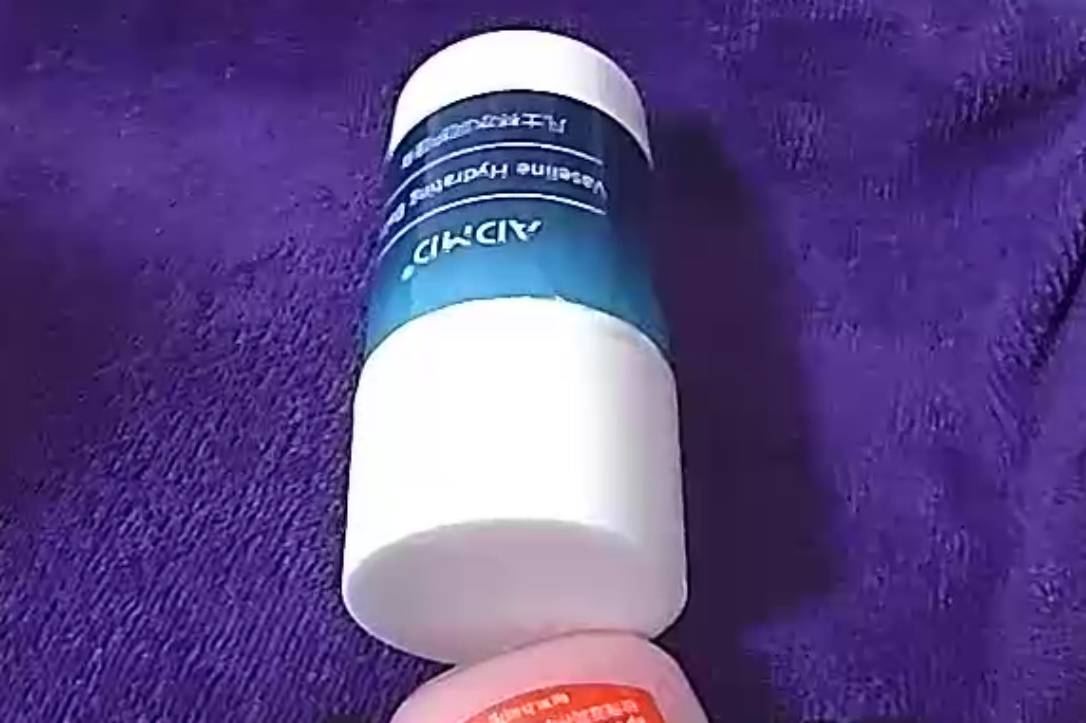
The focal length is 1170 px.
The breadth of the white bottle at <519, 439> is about 32 mm.
